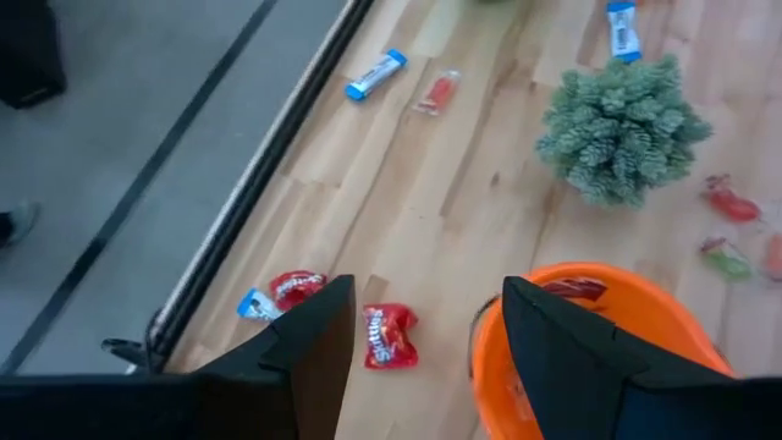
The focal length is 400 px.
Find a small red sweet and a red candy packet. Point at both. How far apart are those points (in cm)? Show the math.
Small red sweet: pixel (295, 286), depth ≈ 43.7 cm
Red candy packet: pixel (389, 318), depth ≈ 41.7 cm
Difference in the image plane ≈ 10.8 cm
Depth difference = 43.7 - 41.7 = 2.0 cm
Total distance = √(difference in the image plane² + depth difference²) = √(10.8² + 2.0²) = 11.0 cm
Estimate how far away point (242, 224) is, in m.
0.51
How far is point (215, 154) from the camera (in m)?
1.61
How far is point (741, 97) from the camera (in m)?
0.47
